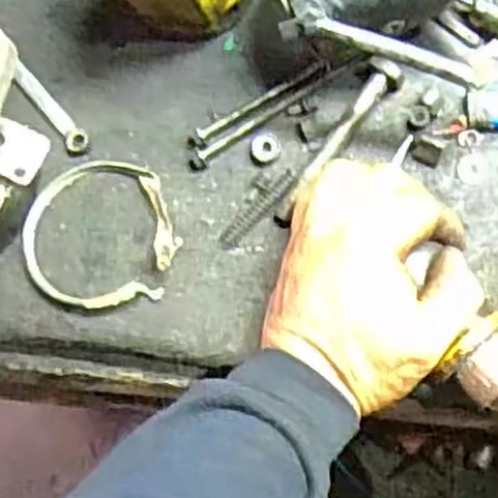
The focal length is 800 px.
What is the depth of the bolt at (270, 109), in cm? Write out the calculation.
Opposite edges: (190, 164), (362, 55)
Physical size ≈ 12.2 cm
Size in pixels = sqrt((362 - 190)^2 + (164 - 55)^2) = 204 px
Distance from the camera = focal length * physical size / size in pixels = 800 * 12.2 / 204 = 47.8 cm
